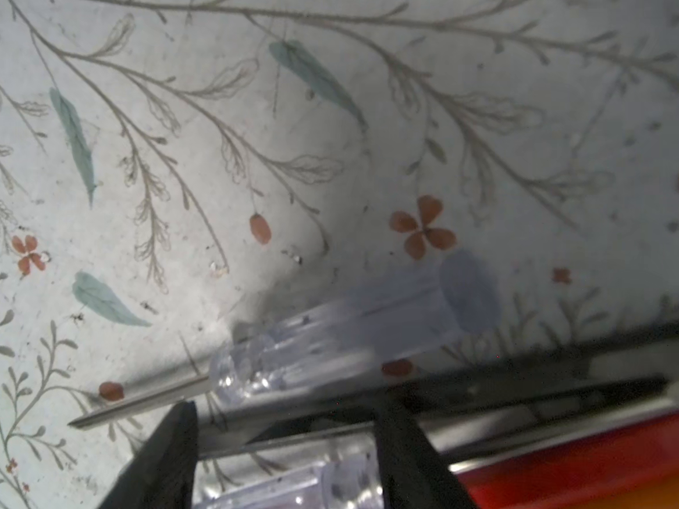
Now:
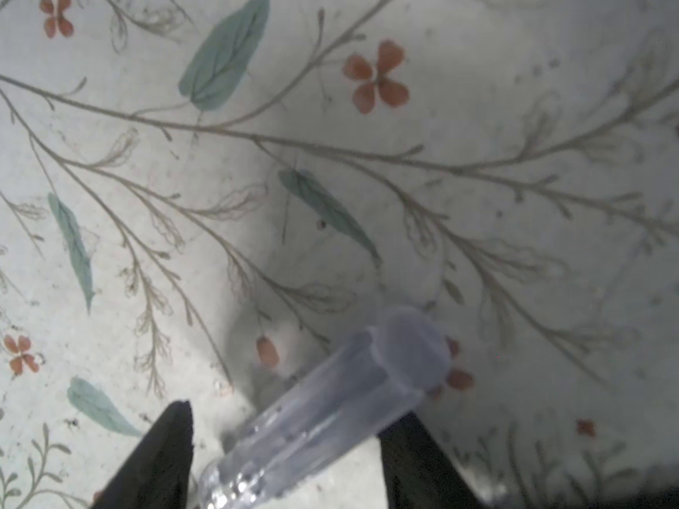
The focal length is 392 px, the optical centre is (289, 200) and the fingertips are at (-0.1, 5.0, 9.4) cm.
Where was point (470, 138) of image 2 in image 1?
out of view
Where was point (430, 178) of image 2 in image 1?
[414, 37]
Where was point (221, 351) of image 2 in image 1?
[217, 232]
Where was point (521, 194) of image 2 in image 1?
[501, 44]
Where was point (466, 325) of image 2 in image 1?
[449, 183]
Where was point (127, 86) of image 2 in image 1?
out of view
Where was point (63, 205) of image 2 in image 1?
[64, 99]
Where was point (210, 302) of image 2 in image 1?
[206, 184]
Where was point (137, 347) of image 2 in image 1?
[137, 236]
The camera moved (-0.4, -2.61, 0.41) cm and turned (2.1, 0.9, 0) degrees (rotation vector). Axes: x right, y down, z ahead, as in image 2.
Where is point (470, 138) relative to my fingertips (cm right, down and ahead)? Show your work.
Match in image 1: out of view, so can't triangulate
Estimated depth ≈ 8.0 cm
Right of the camera = (x - centre x) · depth / focal length = (470 - 289) · 8.0 / 392 = 3.7 cm
Down from the camera = (y - centre y) · depth / focal length = (138 - 200) · 8.0 / 392 = -1.3 cm
From the fingertips = (right, down, depth) - fingertips = (3.7, -1.3, 8.0) - (-0.1, 5.0, 9.4) = (3.8, -6.3, -1.4) cm
Between the fingers? no
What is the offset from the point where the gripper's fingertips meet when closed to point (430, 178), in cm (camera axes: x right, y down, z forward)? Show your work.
Match in image 1: (414, 37)
Lens distortion: small
Without the rotation = (414, 37) rotated by (-2.1, -0.9, 0) degrees = (406, 54)
Disparity in y = 54 - 178 = -124 px
Pixels from centre = 54 - 200 = -146 px
Depth = (focal length · move down - pixels from centre · move ahead) / disparity = (392 · (-2.61) - (-146) · 0.41) / (-124) = (-1023.12 - (-59.86)) / (-124) = -963.26 / (-124) = 7.8 cm
Right of the camera = (x - centre x) · depth / focal length = (430 - 289) · 7.8 / 392 = 2.8 cm
Down from the camera = (y - centre y) · depth / focal length = (178 - 200) · 7.8 / 392 = -0.4 cm
From the fingertips = (right, down, depth) - fingertips = (2.8, -0.4, 7.8) - (-0.1, 5.0, 9.4) = (2.9, -5.4, -1.6) cm
Between the fingers? no
